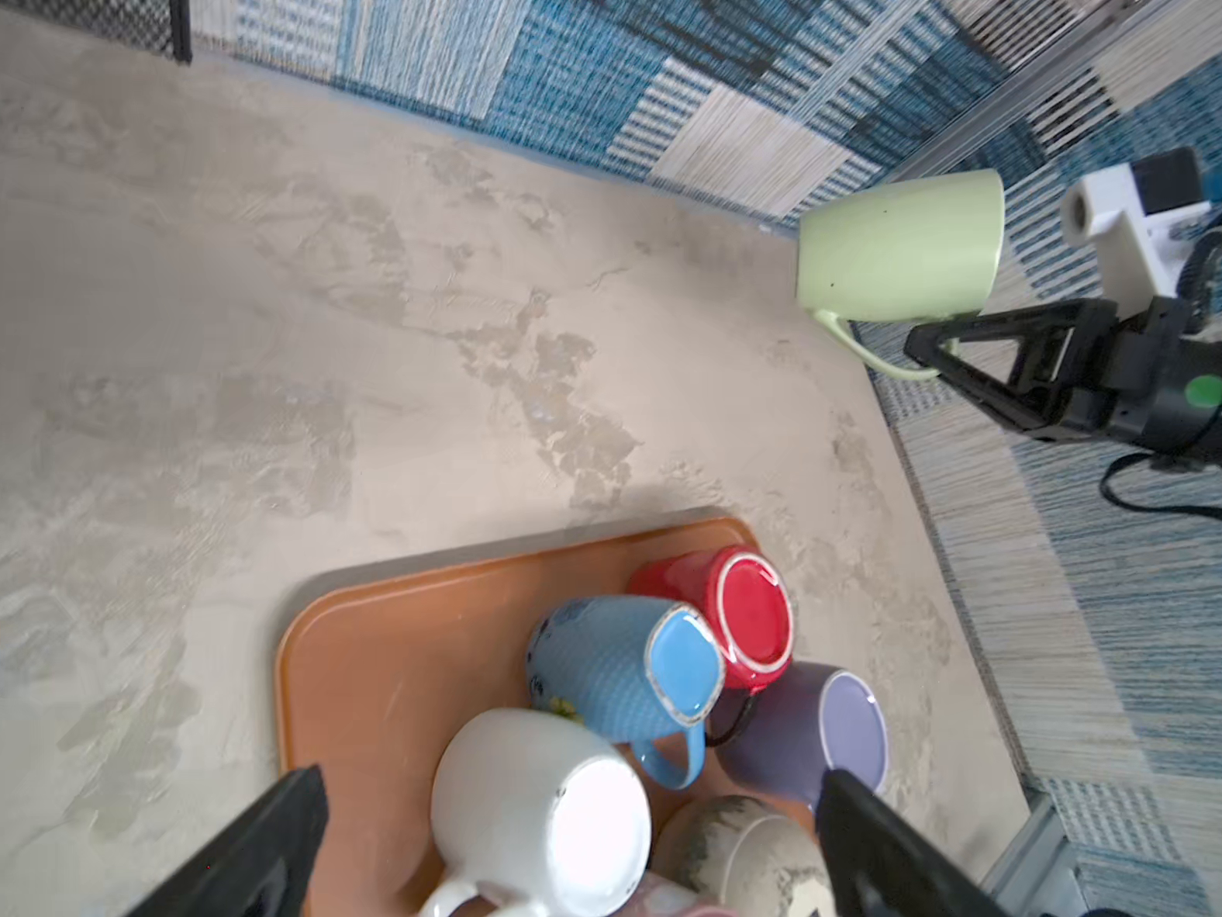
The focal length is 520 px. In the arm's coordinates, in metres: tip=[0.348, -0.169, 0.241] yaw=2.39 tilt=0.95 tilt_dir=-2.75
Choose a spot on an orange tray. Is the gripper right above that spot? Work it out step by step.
Orange tray: pixel (354, 645)
Spot straight below the gripper: (350, 695)
Gap right in the image ≈ -0.001 m
Gap up in the image ≈ 0.023 m
Image right, in the arm's axes = (cos(yaw), sin(yaw)) = (cos(2.39), sin(2.39)) = (-0.731, 0.683)
Image up, in the arm's axes = (-sin(yaw), cos(yaw)) = (-0.683, -0.731)
Move = gap right * image right + gap up * image up = -0.001 * (-0.731, 0.683) + 0.023 * (-0.683, -0.731) = (-0.015, -0.017) m
New position = tip + move = (0.348, -0.169) + (-0.015, -0.017) = (0.333, -0.186) m
Length of the move = sqrt((-0.015)^2 + (-0.017)^2) = 0.023 m
Lined up (within 0.02 m)? 0.023 >= 0.02, so no
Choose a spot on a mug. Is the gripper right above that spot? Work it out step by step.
Mug: pixel (901, 246)
Spot straight below the gripper: (350, 695)
Gap right in the image ≈ 0.238 m
Gap up in the image ≈ 0.227 m
Image right, in the arm's axes = (cos(yaw), sin(yaw)) = (cos(2.39), sin(2.39)) = (-0.731, 0.683)
Image up, in the arm's axes = (-sin(yaw), cos(yaw)) = (-0.683, -0.731)
Move = gap right * image right + gap up * image up = 0.238 * (-0.731, 0.683) + 0.227 * (-0.683, -0.731) = (-0.329, -0.003) m
New position = tip + move = (0.348, -0.169) + (-0.329, -0.003) = (0.019, -0.172) m
Length of the move = sqrt((-0.329)^2 + (-0.003)^2) = 0.329 m
Lined up (within 0.02 m)? 0.329 >= 0.02, so no
